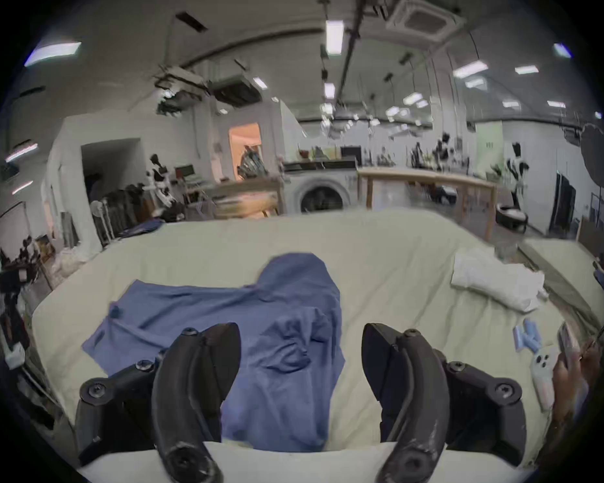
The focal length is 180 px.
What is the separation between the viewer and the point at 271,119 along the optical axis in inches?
210.30

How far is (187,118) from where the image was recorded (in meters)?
4.699

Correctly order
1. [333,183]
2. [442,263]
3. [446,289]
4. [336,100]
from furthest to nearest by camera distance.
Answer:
1. [336,100]
2. [333,183]
3. [442,263]
4. [446,289]

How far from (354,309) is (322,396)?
0.188m

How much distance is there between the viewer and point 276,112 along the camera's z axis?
5.213 metres

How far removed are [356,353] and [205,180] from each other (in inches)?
254.47

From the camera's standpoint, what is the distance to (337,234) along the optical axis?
68.3cm

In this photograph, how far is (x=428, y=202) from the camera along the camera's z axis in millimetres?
3538

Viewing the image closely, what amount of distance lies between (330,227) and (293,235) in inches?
6.21

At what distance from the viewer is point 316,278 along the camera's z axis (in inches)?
16.63

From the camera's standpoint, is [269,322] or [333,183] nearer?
[269,322]

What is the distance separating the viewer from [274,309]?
0.351 m

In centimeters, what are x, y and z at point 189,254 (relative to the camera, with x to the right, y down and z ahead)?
(-43.4, 4.8, 62.5)

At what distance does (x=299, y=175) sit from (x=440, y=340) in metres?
1.357

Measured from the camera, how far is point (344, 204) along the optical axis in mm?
1463

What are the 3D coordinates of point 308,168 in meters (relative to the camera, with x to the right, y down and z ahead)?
(0.054, -0.563, 1.348)

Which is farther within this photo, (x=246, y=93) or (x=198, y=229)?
(x=246, y=93)
